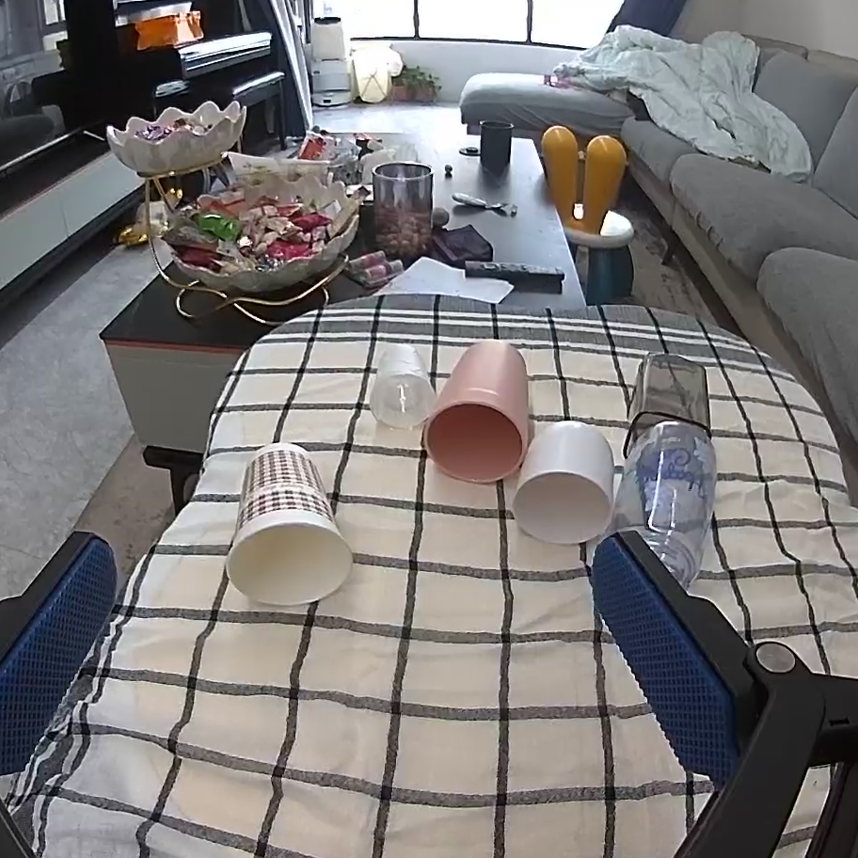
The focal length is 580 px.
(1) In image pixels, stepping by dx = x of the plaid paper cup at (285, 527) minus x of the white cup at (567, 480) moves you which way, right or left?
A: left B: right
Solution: A: left
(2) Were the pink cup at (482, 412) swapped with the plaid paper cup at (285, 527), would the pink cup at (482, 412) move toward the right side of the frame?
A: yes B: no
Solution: B: no
